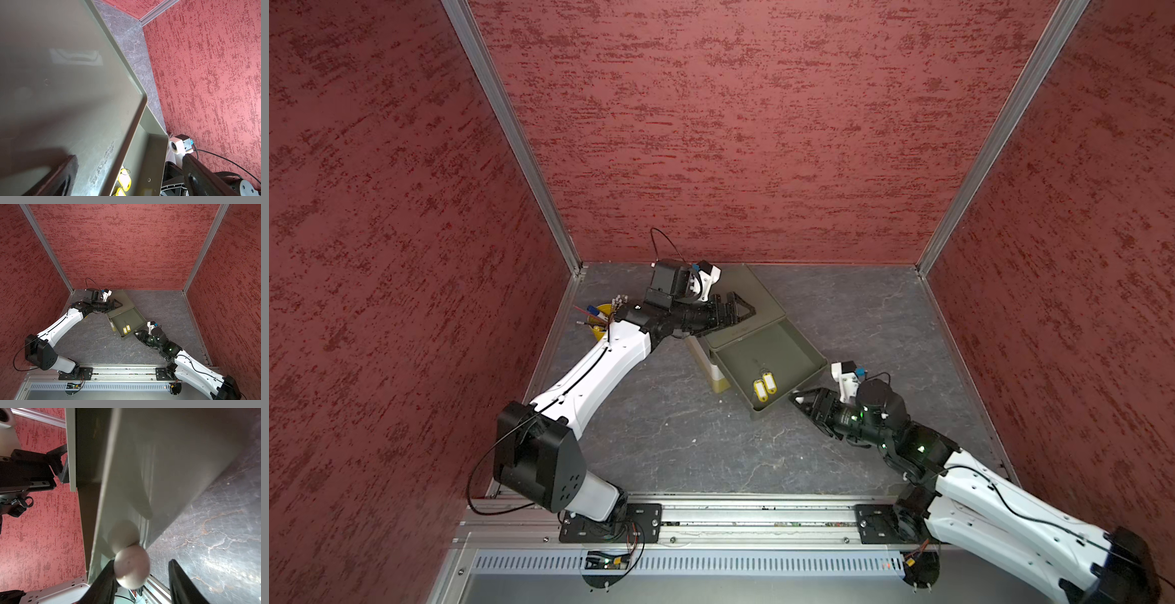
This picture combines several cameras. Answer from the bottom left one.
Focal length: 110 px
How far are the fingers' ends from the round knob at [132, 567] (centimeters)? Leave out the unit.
1.9

